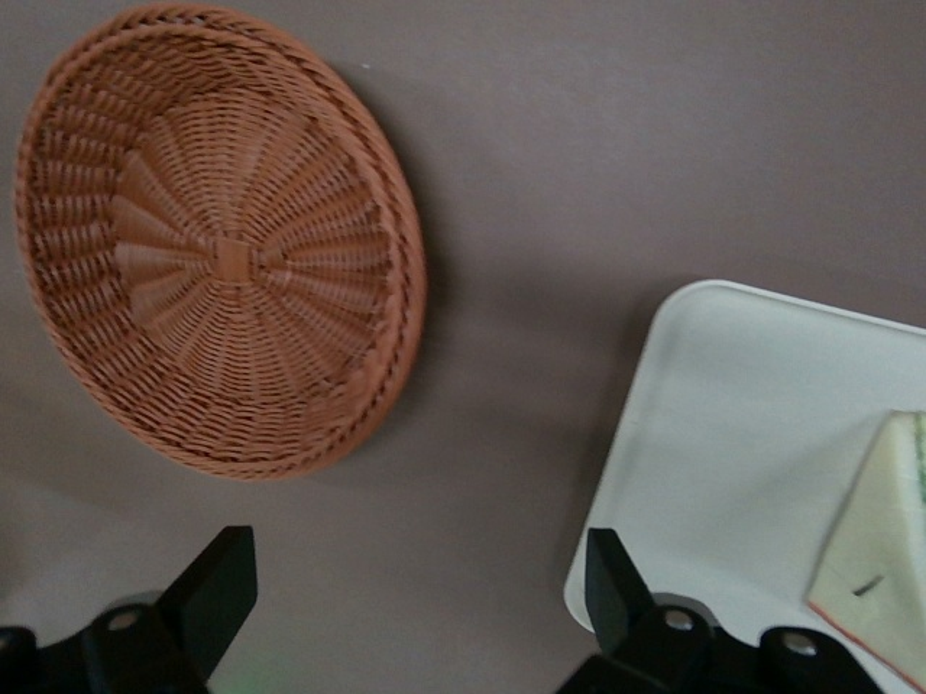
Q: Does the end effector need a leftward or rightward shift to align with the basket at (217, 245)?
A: left
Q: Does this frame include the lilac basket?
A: no
